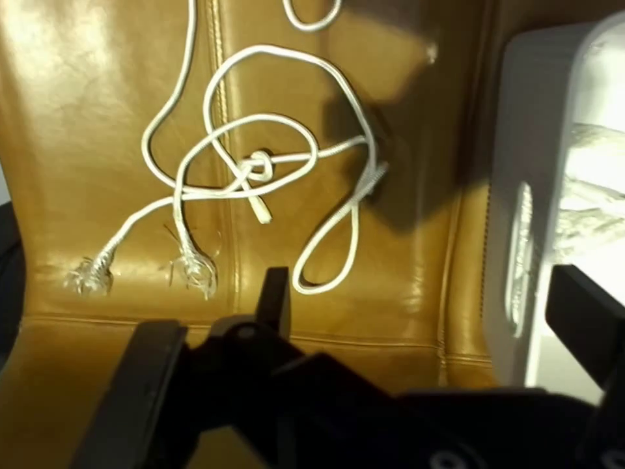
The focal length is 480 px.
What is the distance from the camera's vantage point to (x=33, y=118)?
0.441m

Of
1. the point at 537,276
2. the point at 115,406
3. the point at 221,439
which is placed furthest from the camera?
the point at 221,439

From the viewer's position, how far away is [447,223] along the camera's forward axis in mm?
417

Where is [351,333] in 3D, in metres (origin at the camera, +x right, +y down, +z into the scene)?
(0.038, 0.096, 0.461)

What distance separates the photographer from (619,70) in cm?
34.4

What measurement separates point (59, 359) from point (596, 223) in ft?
1.624

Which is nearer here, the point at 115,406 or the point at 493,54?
the point at 115,406

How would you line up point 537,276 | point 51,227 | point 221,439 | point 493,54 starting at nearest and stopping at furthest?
point 537,276
point 493,54
point 221,439
point 51,227

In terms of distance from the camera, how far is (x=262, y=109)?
0.413 m

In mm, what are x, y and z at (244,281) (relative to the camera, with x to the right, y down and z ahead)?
(-67, 47, 474)

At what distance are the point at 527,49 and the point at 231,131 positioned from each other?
244 mm

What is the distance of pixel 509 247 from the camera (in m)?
0.318

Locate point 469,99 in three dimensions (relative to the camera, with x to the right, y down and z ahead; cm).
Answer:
(12.6, -10.8, 37.7)

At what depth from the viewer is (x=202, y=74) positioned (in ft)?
1.341

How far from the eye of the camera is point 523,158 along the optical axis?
11.49 inches

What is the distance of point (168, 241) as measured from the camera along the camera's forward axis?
471 mm

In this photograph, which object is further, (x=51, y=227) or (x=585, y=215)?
(x=51, y=227)

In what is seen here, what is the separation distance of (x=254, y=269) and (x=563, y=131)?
1.020 feet

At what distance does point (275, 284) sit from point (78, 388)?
1.237 feet

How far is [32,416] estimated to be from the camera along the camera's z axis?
415 millimetres

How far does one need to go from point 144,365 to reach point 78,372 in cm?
40.6

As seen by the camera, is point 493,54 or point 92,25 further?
point 92,25

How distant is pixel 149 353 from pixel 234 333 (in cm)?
1.9
